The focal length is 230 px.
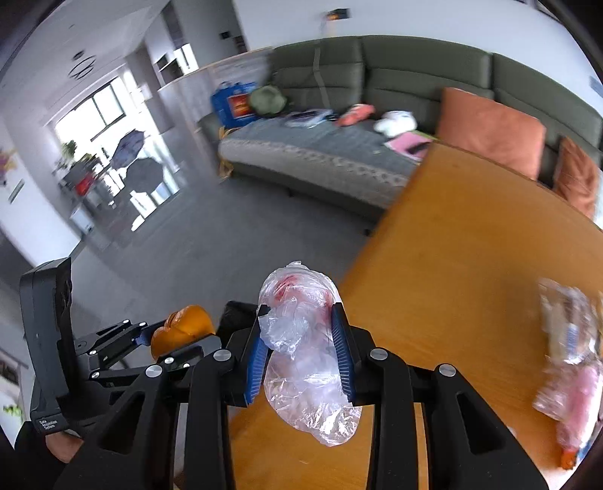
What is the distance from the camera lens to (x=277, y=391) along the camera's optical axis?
104 millimetres

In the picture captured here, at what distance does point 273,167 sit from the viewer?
1186 millimetres

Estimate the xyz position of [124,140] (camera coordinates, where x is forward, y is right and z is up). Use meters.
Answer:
(2.862, -3.149, 2.036)

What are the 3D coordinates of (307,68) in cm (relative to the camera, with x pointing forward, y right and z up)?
(120.6, 4.1, 126.5)

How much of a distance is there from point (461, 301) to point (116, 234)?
2.716m

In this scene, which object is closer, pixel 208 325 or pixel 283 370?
pixel 283 370

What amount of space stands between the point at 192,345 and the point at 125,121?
18.566 ft

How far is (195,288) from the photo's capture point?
3.933ft

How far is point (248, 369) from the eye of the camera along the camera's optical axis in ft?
0.233

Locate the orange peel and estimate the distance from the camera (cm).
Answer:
(182, 328), 15.8 cm

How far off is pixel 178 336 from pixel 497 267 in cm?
36.5

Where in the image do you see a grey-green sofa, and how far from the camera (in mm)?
[395, 83], 943 mm

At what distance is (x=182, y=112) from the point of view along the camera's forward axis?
1.279 metres

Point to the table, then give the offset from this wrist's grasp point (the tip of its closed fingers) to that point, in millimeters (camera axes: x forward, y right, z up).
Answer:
(470, 245), offset (126, 230, 49)

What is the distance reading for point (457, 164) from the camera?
1.186ft

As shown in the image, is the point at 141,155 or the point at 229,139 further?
the point at 141,155

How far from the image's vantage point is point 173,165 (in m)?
2.511

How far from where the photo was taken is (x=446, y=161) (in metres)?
0.371

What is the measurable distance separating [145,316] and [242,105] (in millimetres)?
1550

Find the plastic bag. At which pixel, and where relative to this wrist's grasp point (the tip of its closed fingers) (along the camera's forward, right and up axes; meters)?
[301, 346], offset (-0.028, -0.001, -0.006)

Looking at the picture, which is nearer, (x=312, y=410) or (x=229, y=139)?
(x=312, y=410)
